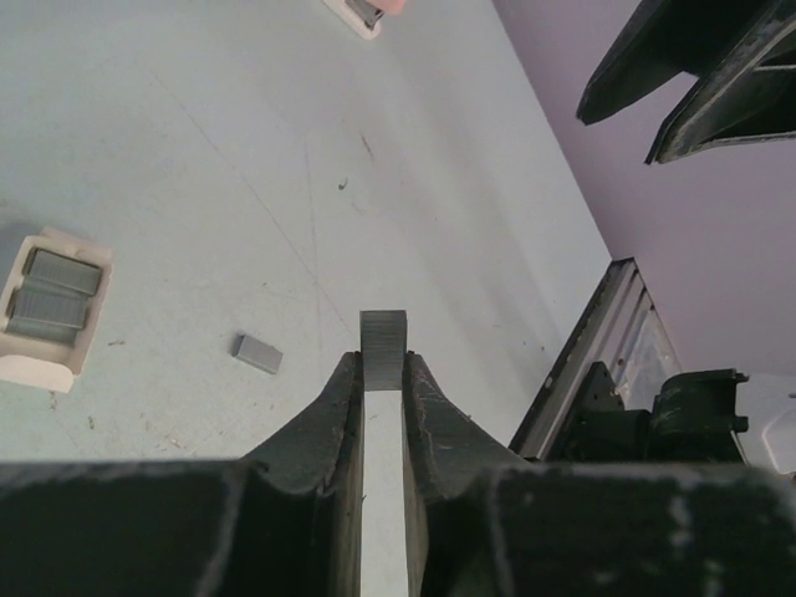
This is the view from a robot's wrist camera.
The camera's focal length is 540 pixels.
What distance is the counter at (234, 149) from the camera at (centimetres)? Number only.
31.9
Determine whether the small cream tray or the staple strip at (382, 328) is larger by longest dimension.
small cream tray
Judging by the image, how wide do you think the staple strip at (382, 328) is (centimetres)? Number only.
1.2
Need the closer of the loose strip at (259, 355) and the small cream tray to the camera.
small cream tray
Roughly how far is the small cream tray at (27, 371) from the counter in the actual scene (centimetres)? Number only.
16.9
